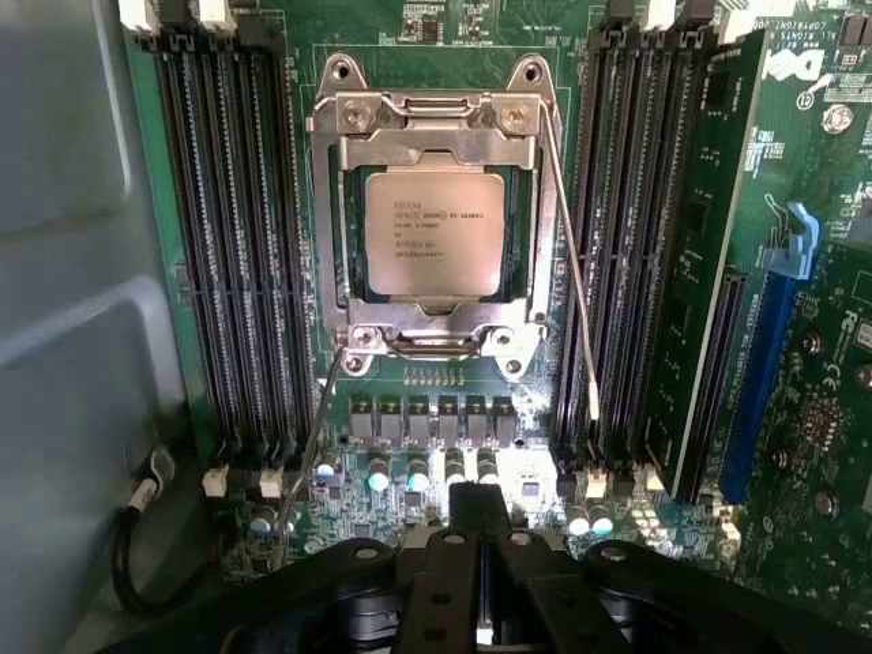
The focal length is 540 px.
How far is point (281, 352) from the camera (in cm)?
19.0
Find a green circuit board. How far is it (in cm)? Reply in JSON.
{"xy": [818, 185], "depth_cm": 16.9}
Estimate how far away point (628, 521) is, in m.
0.22
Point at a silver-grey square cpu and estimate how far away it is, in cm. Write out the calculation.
Location: (435, 232)
Opposite edges: (364, 232), (503, 232)
Apparent size = 503 − 364 = 139 px
Actual size ≈ 4.3 cm
Distance from the camera = focal length × actual size ÷ apparent size = 540 × 4.3 ÷ 139 = 16.7 cm
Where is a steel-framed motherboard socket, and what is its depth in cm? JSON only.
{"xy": [331, 203], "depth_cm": 16.8}
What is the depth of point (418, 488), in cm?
20.3
